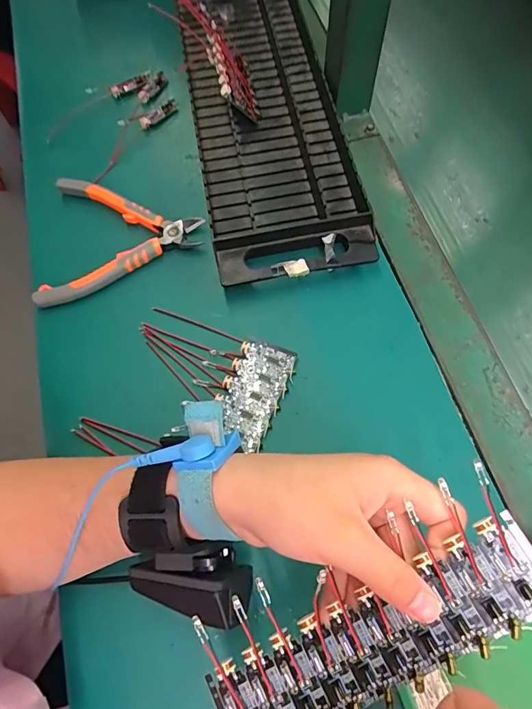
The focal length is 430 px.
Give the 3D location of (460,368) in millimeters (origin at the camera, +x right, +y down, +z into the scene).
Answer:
(153, 11, 329)

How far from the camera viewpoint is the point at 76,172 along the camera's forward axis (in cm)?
43.9

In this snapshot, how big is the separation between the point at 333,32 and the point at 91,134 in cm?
24.3

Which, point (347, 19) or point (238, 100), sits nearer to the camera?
point (347, 19)

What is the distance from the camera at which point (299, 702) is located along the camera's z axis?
0.622ft

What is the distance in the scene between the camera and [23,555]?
0.238m

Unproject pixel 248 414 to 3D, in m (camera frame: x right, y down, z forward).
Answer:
(-0.012, 0.045, 0.317)

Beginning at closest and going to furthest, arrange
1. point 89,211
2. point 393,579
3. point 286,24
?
point 393,579
point 89,211
point 286,24

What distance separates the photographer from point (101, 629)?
0.890 ft

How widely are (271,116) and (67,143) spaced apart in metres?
0.202

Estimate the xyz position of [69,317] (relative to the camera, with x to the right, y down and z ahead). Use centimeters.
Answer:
(-17.1, -3.1, 38.9)

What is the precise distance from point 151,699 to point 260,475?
0.597ft

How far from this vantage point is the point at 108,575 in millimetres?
274

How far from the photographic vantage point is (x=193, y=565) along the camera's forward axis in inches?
8.94

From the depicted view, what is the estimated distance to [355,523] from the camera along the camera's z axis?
0.176 m

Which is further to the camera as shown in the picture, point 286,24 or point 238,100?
point 286,24

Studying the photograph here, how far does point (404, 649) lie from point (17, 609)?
30.3 centimetres

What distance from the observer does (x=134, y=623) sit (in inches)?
10.70

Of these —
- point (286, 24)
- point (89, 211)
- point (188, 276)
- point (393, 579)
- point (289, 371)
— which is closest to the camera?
point (393, 579)

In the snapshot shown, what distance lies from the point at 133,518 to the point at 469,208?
15.15 inches

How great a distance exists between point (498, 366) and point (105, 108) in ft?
1.459

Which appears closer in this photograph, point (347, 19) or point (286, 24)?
point (347, 19)

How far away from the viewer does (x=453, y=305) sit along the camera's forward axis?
1.148 ft
